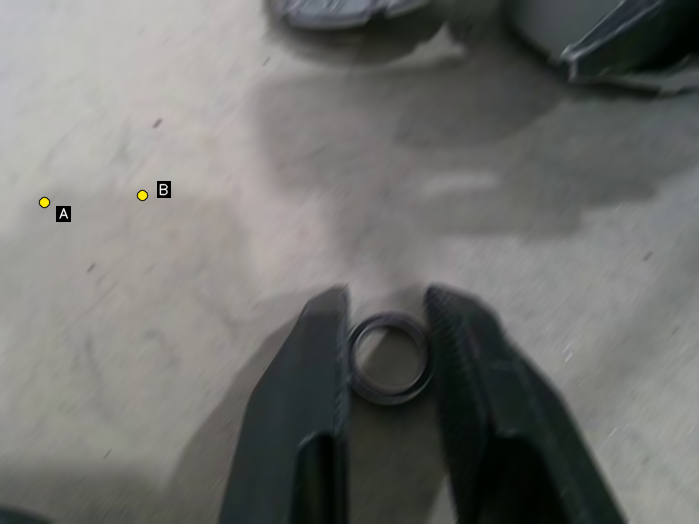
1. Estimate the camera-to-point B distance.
approx. 129 millimetres
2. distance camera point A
approx. 130 millimetres
